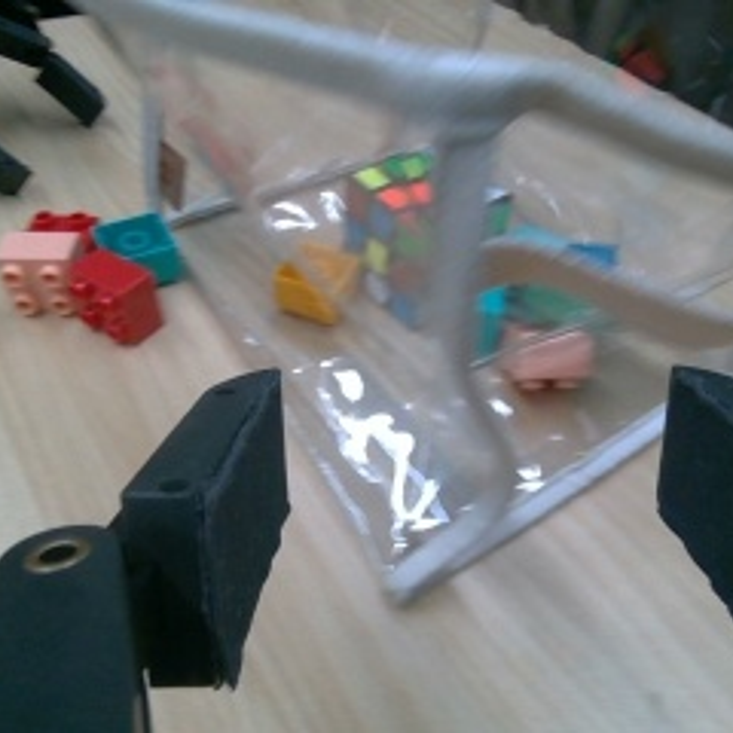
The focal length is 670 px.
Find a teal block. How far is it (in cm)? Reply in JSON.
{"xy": [135, 236], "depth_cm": 32.0}
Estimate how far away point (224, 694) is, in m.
0.206
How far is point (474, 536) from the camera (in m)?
0.223
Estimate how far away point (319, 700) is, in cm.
20.7
